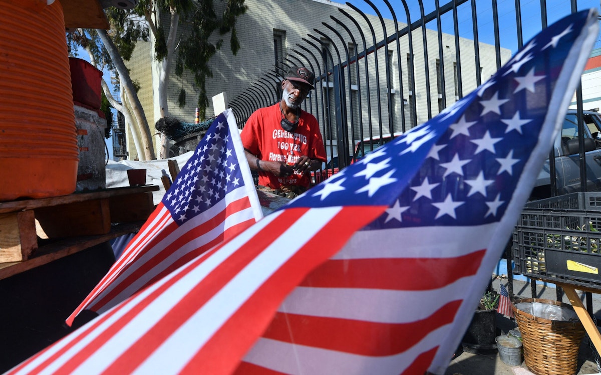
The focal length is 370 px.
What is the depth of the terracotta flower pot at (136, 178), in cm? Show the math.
Endpoints: (127, 176), (146, 176)
Actual size ~ 14.8 cm
Apparent size = 146 - 127 = 19 px
Depth = focal length * actual size / apparent size = 370 * 14.8 / 19 = 288.2 cm
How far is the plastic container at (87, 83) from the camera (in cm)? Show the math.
Endpoints: (85, 60), (85, 107)
Actual size ~ 30.6 cm
Apparent size = 107 - 60 = 47 px
Depth = focal length * actual size / apparent size = 370 * 30.6 / 47 = 240.9 cm
